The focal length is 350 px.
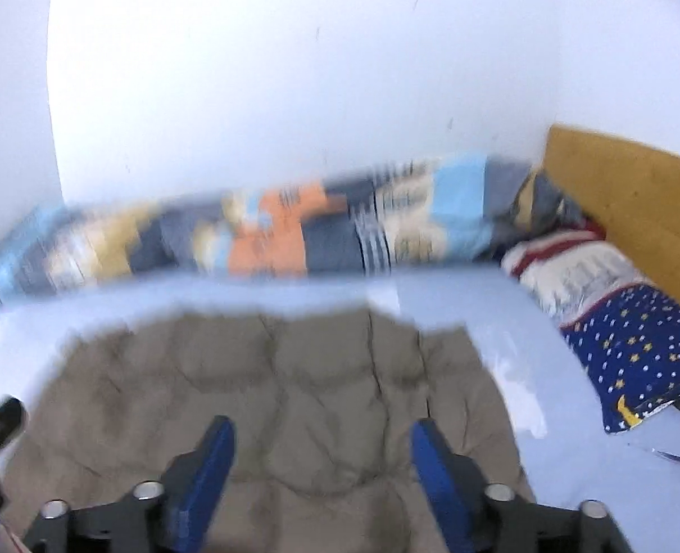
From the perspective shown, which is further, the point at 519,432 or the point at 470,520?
the point at 519,432

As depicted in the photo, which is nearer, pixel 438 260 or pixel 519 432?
pixel 519 432

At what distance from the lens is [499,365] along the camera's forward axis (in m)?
0.474

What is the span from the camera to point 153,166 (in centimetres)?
111.1

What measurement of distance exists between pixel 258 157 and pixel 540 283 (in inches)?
36.90

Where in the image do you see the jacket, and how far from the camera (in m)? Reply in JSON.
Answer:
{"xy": [272, 439], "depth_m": 0.256}

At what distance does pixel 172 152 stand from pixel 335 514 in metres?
1.237

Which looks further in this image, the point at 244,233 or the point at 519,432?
the point at 244,233

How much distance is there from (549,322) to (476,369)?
38.4 centimetres

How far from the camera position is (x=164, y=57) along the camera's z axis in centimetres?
93.3

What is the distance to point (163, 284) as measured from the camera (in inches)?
29.01

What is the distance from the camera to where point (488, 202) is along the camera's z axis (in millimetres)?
716

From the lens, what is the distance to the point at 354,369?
0.313 metres

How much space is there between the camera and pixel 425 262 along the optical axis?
0.736m

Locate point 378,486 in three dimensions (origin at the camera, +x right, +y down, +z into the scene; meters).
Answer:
(0.034, 0.171, 0.245)

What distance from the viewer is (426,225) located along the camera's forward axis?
2.438ft

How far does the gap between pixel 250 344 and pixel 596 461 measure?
441 millimetres

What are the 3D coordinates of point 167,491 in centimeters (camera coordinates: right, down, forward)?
(-4.2, 5.1, 6.4)

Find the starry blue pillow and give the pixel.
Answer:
(643, 355)
